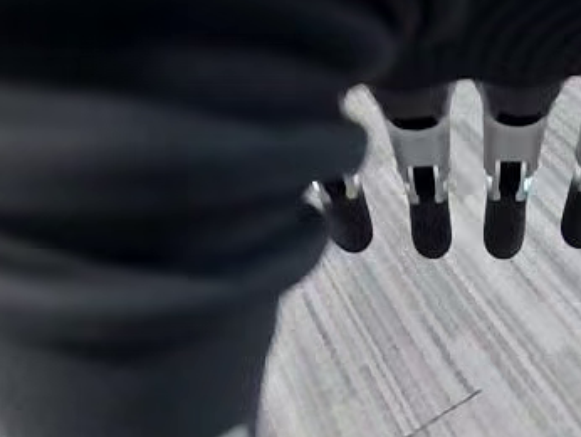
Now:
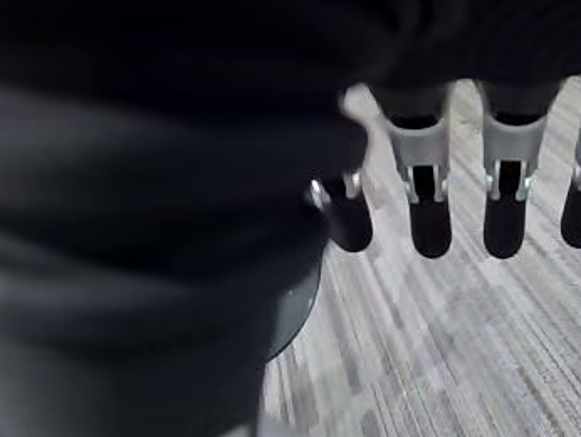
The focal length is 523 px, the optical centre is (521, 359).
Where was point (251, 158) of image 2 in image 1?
hidden
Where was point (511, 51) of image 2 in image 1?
on the gripper
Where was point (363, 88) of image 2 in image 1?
on the gripper
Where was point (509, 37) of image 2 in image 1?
on the gripper
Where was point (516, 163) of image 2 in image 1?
on the gripper
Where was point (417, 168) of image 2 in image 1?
on the gripper
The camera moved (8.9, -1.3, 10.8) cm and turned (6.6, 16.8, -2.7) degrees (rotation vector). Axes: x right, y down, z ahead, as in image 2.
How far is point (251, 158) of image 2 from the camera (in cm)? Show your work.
In image 1: hidden, so can't triangulate
Depth by eye ≈ 70.7 cm
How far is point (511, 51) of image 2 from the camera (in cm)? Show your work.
In image 1: it moves with the camera, so can't triangulate
Depth by eye ≈ 7.2 cm
